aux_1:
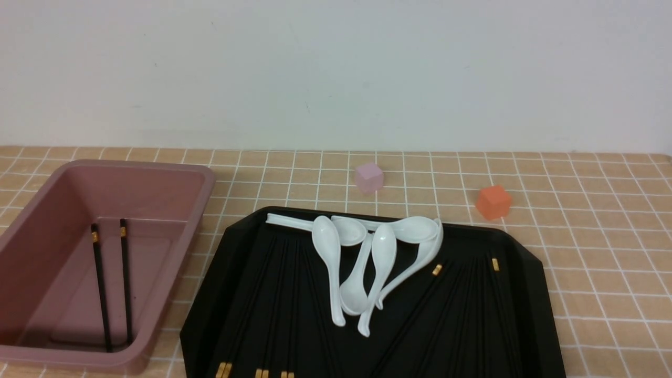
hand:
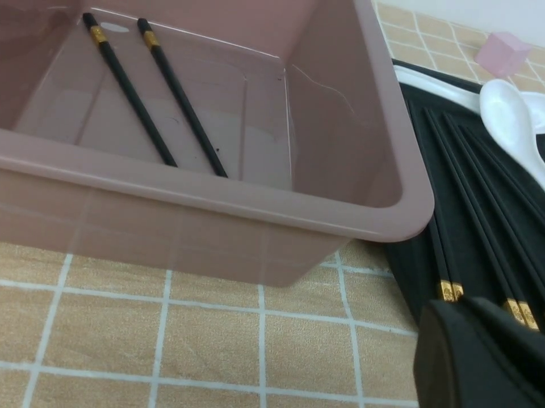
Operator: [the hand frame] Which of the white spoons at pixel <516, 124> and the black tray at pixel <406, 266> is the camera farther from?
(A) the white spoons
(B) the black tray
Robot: (A) the white spoons
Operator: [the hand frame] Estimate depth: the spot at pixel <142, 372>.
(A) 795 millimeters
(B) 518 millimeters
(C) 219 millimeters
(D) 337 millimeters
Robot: (C) 219 millimeters
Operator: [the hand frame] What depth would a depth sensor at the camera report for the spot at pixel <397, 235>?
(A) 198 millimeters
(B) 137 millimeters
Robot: (A) 198 millimeters
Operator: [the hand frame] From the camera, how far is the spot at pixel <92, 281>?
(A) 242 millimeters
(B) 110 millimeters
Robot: (A) 242 millimeters
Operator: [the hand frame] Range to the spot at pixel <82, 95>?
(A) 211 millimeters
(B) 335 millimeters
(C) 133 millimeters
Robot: (B) 335 millimeters
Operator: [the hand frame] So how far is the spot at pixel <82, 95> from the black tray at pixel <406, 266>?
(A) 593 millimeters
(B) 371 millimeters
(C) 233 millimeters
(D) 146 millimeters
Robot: (C) 233 millimeters
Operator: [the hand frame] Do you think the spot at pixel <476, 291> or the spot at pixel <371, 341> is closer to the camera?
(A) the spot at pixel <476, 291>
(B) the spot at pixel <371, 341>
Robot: (B) the spot at pixel <371, 341>
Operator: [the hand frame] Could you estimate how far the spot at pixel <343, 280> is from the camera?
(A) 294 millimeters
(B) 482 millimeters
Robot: (A) 294 millimeters
